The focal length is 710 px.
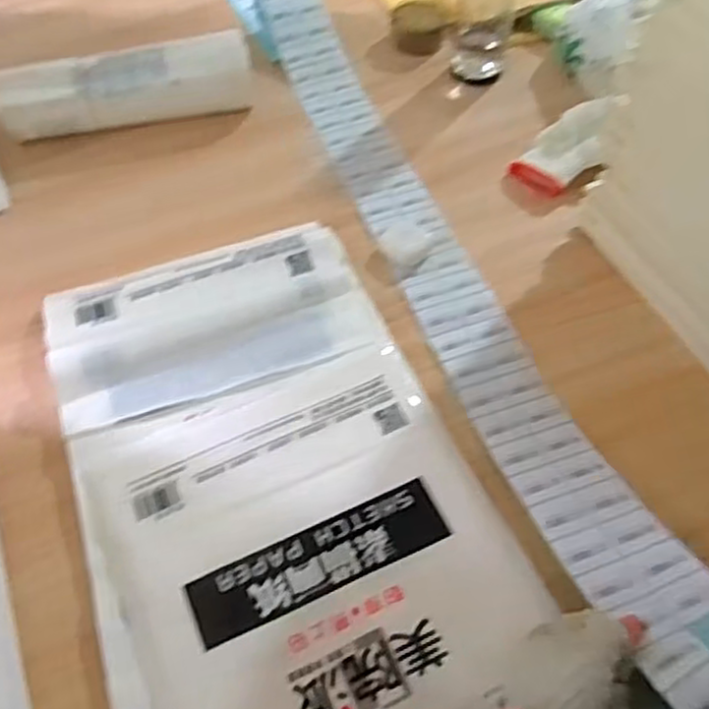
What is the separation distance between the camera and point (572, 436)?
24.36 inches

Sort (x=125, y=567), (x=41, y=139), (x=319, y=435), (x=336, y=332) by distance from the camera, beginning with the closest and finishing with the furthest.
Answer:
(x=125, y=567), (x=319, y=435), (x=336, y=332), (x=41, y=139)

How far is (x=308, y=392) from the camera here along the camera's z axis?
628 millimetres

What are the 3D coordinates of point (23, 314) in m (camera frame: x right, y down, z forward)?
(-0.345, -0.042, 0.710)

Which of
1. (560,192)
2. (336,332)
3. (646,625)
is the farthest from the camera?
(560,192)

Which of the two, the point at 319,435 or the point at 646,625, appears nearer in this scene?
the point at 646,625

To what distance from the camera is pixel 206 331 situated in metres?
0.655

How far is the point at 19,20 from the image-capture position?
40.71 inches

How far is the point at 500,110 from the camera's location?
0.884m

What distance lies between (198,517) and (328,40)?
651mm

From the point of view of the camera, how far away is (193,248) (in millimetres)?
798

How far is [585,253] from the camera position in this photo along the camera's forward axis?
2.400ft

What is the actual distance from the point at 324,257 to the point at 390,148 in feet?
0.632

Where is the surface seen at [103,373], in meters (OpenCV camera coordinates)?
(-0.229, 0.017, 0.627)

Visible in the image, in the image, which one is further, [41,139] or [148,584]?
[41,139]

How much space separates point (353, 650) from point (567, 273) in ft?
1.389

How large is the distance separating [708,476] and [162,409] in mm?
468

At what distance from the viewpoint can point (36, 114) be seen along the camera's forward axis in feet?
2.604

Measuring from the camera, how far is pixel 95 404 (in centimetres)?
61.1

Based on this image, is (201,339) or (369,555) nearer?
(369,555)

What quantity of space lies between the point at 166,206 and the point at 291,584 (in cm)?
49.0

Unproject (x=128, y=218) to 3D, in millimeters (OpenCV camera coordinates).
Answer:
(-271, -162, 822)

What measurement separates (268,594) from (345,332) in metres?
0.243
